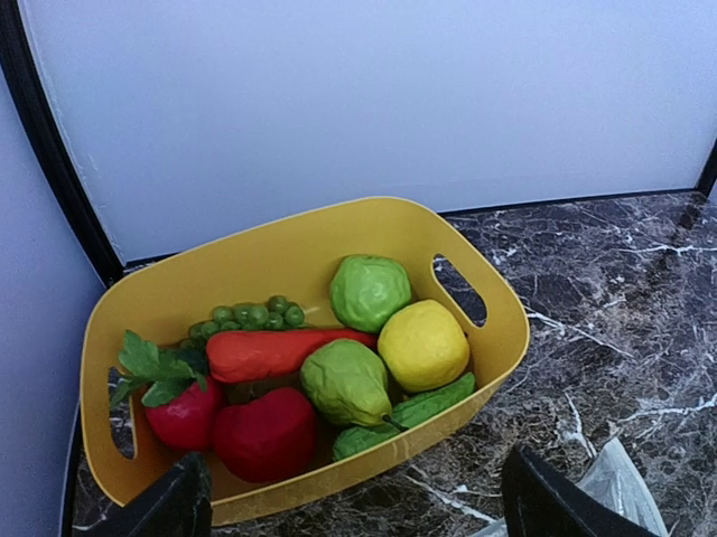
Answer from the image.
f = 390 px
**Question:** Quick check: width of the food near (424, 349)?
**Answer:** 66 mm

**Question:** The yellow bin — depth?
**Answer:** 353 mm

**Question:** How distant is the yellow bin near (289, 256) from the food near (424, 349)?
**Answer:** 149 mm

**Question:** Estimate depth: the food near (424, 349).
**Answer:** 288 mm

